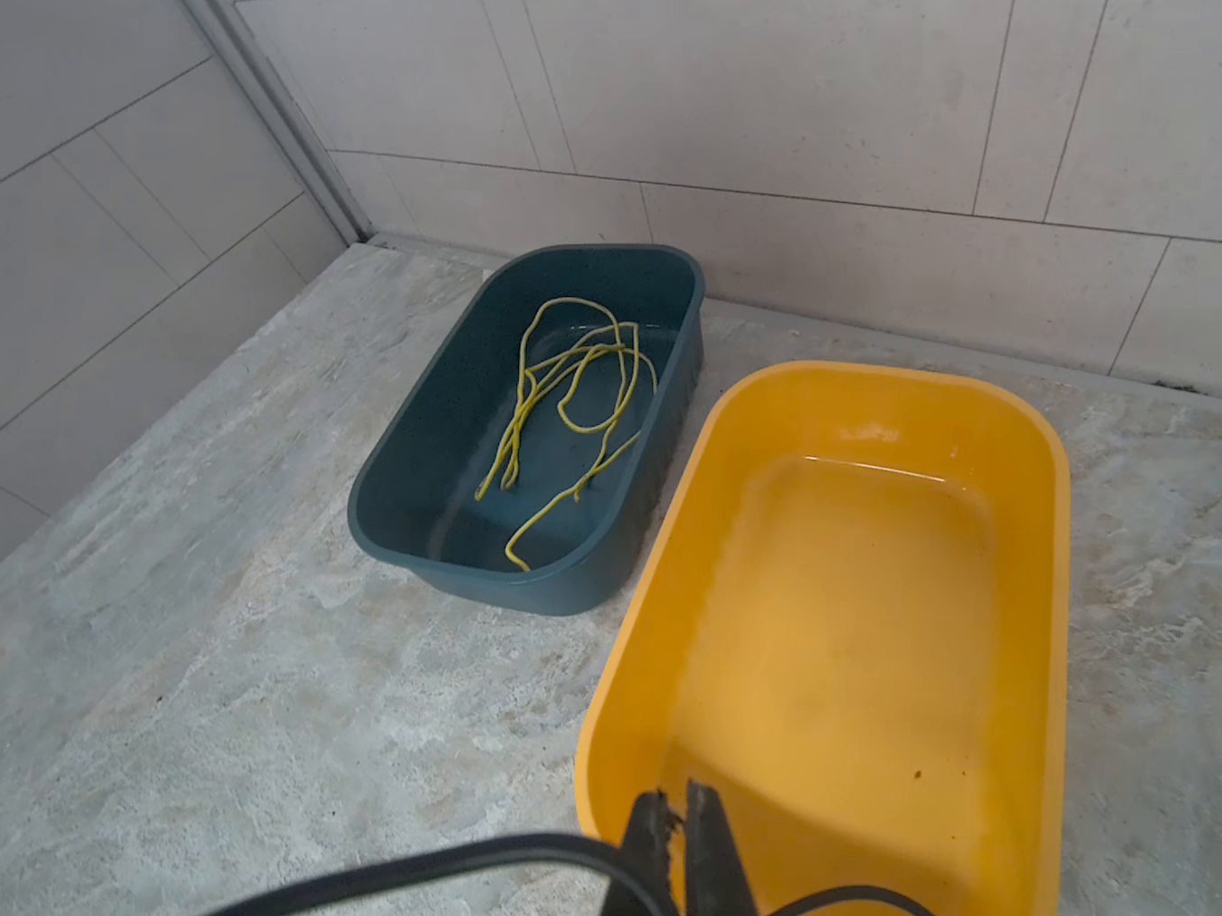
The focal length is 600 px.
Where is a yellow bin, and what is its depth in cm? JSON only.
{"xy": [833, 670], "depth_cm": 29.2}
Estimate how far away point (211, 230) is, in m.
0.588
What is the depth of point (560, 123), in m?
0.456
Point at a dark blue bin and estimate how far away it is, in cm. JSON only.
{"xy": [421, 524], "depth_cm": 37.6}
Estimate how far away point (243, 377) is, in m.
0.546
